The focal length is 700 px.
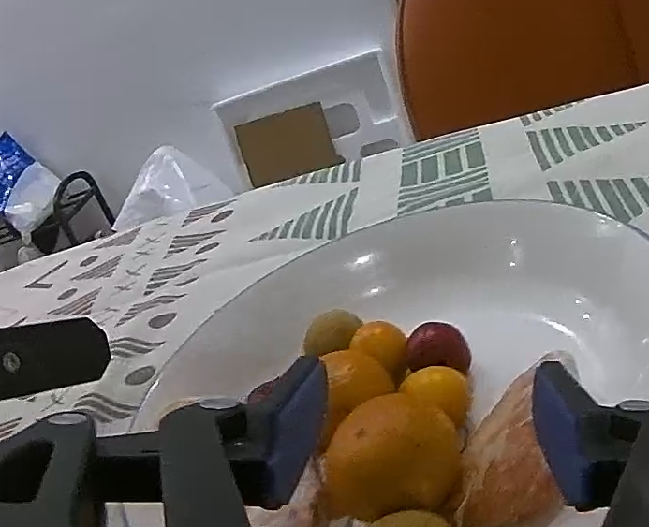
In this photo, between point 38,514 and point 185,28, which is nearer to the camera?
point 38,514

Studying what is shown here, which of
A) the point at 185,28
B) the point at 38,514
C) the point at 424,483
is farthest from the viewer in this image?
the point at 185,28

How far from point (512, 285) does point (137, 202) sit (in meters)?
1.58

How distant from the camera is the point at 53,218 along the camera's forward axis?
192.7 centimetres

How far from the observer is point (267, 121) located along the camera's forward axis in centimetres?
175.3

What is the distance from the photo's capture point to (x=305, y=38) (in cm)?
167.6

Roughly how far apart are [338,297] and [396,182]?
0.524 ft

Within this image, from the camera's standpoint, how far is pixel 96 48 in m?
1.79

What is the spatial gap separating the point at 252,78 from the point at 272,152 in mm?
198

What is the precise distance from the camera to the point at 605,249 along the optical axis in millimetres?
244

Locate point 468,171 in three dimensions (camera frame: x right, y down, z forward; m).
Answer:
(0.088, -0.056, 0.422)

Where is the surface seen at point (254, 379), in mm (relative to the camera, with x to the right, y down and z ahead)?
(-30, 49, 295)

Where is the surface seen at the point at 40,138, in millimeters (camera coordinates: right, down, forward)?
(-867, -359, 1969)

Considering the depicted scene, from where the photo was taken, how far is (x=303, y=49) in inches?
66.49

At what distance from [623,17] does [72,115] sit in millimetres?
1653

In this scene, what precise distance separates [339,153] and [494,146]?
135.6 cm

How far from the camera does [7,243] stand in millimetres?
2049

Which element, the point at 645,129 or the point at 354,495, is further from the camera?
the point at 645,129

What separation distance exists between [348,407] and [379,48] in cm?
153.4

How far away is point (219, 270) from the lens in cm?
43.0

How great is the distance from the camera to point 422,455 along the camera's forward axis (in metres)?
0.20

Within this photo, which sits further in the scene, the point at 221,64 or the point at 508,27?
the point at 221,64

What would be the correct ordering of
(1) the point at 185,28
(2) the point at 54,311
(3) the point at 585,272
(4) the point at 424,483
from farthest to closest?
(1) the point at 185,28, (2) the point at 54,311, (3) the point at 585,272, (4) the point at 424,483
